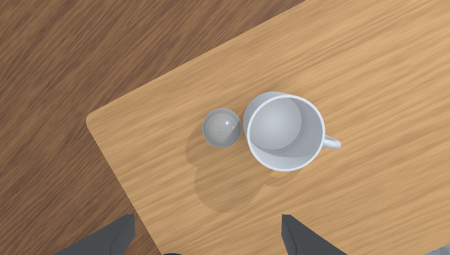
From the wrist camera, does the mug show up left or right of the gripper? Reply in plain English.

Hmm, right.

how far do I still have to push forward to be even with the mug
Reply in plain English.

278 mm from the fingertips.

hmm, the spot at pixel [181, 155]... left of my hand or right? Reply in plain English.

Left, I think.

how far do my fingers have to go to hit the ball, each way
Reply in plain English.

4 mm to the right, 16 mm up and 226 mm forward, gripper frame.

